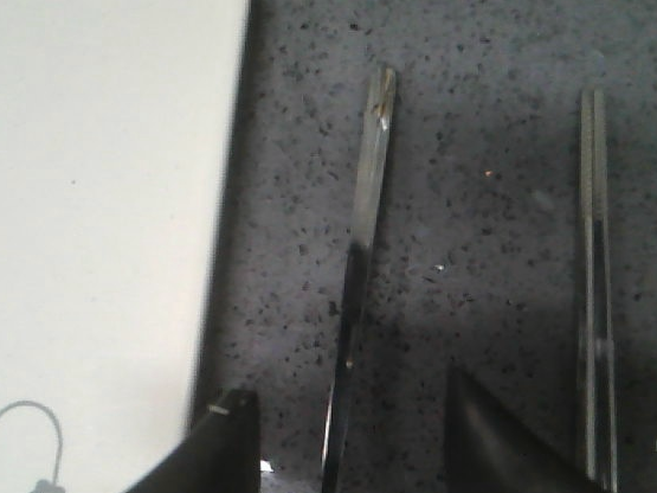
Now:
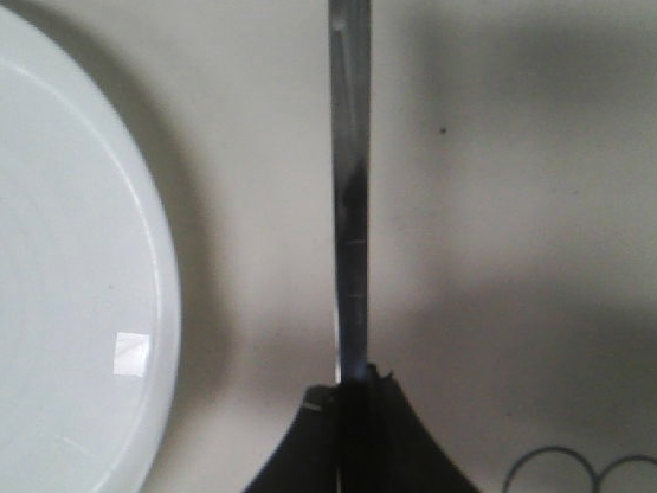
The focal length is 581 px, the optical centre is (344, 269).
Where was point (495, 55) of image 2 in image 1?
out of view
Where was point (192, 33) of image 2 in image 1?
out of view
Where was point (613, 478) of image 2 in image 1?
[3, 422]
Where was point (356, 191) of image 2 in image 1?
moved
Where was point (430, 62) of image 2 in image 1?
out of view
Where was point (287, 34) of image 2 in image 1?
out of view
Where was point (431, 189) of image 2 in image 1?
out of view
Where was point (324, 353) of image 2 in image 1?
out of view
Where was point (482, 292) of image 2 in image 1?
out of view
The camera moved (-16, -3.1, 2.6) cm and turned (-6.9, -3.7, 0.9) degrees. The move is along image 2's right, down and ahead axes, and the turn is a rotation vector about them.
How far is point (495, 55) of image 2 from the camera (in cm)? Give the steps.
Same point in image 1: out of view, so can't triangulate
Depth by eye ≈ 15.7 cm
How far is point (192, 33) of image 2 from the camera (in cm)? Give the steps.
Same point in image 1: out of view, so can't triangulate
Depth by eye ≈ 16.2 cm
